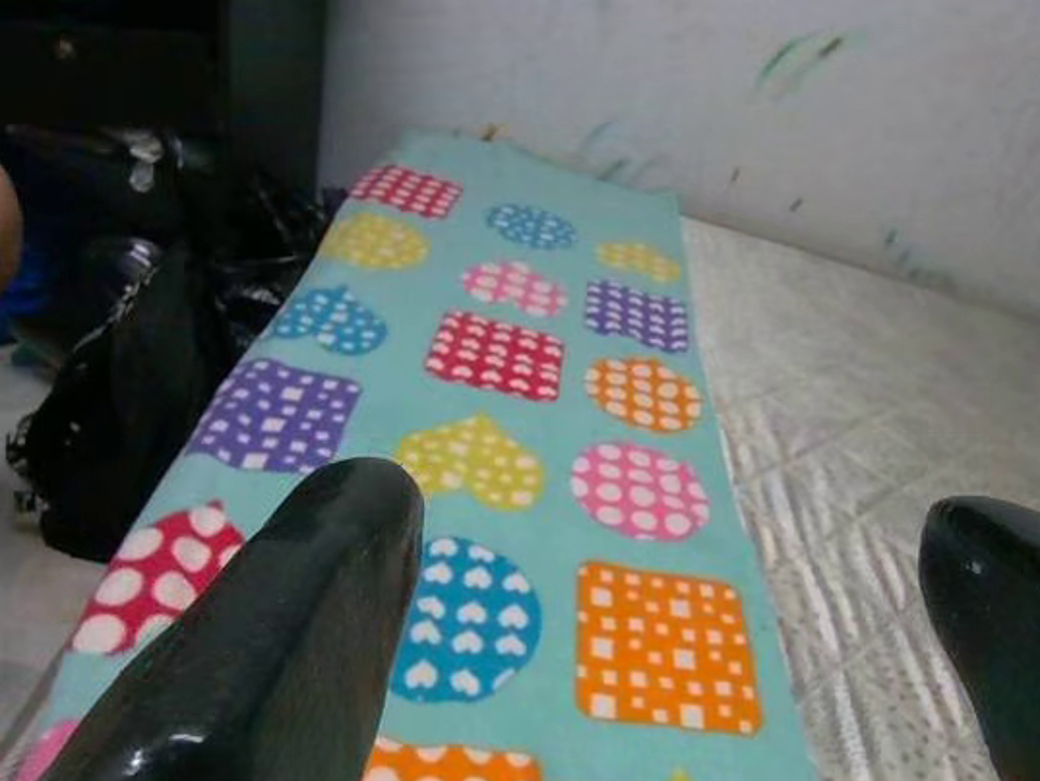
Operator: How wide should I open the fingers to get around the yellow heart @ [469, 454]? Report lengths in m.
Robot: 0.122 metres.
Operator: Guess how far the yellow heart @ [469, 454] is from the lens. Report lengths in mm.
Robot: 660 millimetres.
